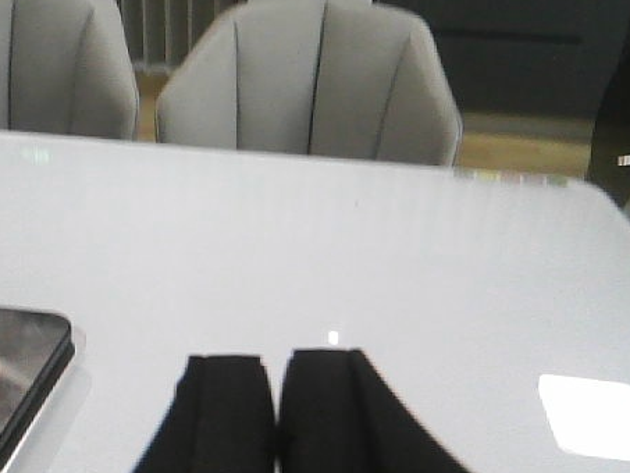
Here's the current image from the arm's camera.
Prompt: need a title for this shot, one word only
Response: Tabletop

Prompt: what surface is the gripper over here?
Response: A glossy white table

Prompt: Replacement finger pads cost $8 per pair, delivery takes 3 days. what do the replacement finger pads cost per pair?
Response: The replacement finger pads cost $8 per pair.

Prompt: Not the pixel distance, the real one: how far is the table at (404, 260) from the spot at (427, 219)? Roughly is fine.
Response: About 11 cm.

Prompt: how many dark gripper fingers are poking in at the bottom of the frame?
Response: Two

